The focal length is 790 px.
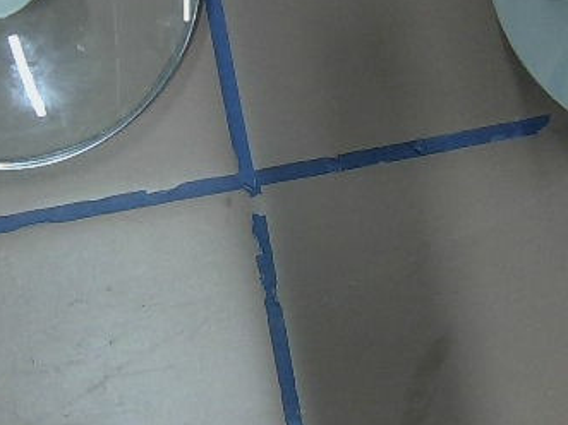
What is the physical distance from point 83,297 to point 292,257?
5.12 inches

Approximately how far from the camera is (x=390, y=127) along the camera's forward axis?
47.9cm

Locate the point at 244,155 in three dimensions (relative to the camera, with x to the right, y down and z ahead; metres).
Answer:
(-0.024, -0.035, 0.477)

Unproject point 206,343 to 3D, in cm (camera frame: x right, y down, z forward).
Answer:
(-4.7, 8.0, 48.8)

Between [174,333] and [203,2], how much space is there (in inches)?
7.92

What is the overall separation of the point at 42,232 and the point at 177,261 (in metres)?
0.084

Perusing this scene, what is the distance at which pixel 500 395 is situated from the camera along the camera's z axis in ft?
1.633

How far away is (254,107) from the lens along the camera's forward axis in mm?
475

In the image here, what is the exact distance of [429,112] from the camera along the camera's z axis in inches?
18.88

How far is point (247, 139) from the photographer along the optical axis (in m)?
0.477

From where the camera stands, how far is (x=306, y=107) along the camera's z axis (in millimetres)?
476

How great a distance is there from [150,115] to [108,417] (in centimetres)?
18.7

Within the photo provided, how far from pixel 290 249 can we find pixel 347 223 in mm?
38

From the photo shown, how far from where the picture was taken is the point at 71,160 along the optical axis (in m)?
0.474

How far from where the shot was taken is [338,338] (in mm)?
491

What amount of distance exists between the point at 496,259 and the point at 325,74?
153mm

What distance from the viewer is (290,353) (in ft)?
1.609

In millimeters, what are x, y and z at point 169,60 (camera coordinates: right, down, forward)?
(-69, -91, 469)
